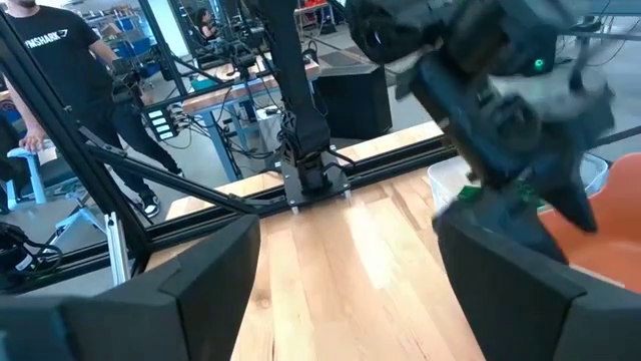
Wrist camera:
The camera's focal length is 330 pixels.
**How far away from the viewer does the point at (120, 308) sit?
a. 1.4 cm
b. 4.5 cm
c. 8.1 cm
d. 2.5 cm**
b. 4.5 cm

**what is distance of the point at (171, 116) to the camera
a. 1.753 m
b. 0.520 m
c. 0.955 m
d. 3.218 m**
a. 1.753 m

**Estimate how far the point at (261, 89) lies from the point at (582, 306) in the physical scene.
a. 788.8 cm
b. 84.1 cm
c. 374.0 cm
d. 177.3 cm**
d. 177.3 cm

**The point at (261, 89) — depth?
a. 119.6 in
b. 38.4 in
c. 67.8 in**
c. 67.8 in

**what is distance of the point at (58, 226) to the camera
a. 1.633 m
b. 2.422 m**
b. 2.422 m

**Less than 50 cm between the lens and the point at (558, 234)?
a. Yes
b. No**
a. Yes

